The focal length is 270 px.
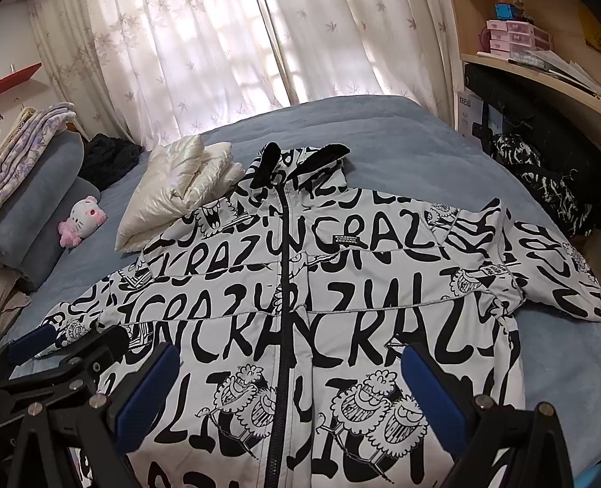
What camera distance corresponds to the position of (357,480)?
0.148 m

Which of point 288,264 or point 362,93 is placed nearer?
point 288,264

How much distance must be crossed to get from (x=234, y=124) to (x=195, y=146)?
75.5 cm

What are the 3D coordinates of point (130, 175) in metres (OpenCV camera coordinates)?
(-0.873, -0.375, 1.128)

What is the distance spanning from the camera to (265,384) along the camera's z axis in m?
0.266

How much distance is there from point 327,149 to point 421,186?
0.229 m

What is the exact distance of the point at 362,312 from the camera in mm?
329

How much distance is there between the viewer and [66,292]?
21.04 inches

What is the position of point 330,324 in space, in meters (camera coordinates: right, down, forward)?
(0.039, 0.104, 0.329)

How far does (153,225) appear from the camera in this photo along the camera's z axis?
523 mm

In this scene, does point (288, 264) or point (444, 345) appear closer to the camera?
point (444, 345)

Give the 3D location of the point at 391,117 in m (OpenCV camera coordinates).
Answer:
(0.334, -0.470, 0.847)

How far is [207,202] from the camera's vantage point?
0.564m

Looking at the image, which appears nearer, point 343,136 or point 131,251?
point 131,251

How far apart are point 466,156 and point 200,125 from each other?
1330 millimetres

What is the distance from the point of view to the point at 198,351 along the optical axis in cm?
32.0

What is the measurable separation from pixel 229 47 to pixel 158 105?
52.6cm

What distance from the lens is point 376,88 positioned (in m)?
1.163

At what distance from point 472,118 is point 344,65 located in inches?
26.71

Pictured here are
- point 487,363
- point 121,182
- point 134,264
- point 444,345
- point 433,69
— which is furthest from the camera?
point 121,182

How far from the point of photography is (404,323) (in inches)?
11.68

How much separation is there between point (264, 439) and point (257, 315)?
18.0cm

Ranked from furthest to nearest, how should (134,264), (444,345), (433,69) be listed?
(433,69)
(134,264)
(444,345)
